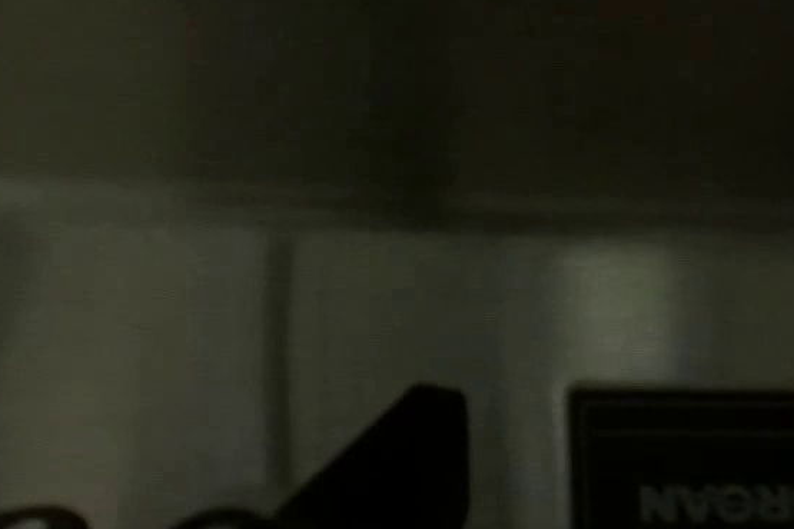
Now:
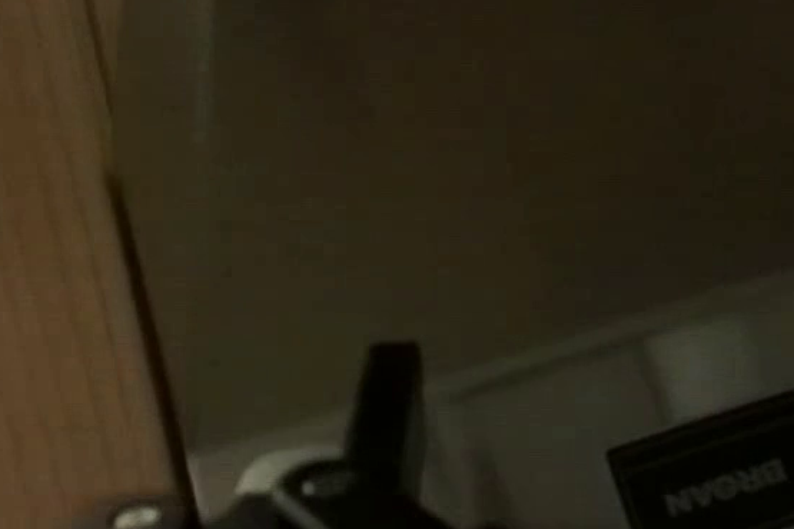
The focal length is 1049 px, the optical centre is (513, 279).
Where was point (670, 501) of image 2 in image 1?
[646, 496]
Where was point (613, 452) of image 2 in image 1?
[583, 399]
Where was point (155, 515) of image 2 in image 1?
on the gripper
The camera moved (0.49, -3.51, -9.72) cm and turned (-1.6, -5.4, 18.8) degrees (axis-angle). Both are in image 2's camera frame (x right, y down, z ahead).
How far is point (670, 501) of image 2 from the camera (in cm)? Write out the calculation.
Same point in image 1: (646, 496)
Lens distortion: small
With the camera's turn undone = (646, 496) rotated by (1.6, 5.4, -18.8) degrees = (805, 399)
Shift in x = 805 - 670 = 135 px
Pixels from centre = 805 - 513 = 292 px
Depth = (focal length * move right - pixels from centre * move ahead) / shift = (1049 * 0.49 - 292 * (-9.72)) / 135 = (514.01 - (-2838.24)) / 135 = 3352.25 / 135 = 24.8 cm
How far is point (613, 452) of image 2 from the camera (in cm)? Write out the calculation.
Same point in image 1: (583, 399)
Lens distortion: small
With the camera's turn undone = (583, 399) rotated by (1.6, 5.4, -18.8) degrees = (712, 326)
Shift in y = 326 - 452 = -126 px
Pixels from centre = 326 - 279 = 47 px
Depth = (focal length * move down - pixels from centre * move ahead) / shift = (1049 * (-3.51) - 47 * (-9.72)) / (-126) = (-3681.99 - (-456.84)) / (-126) = -3225.15 / (-126) = 25.6 cm
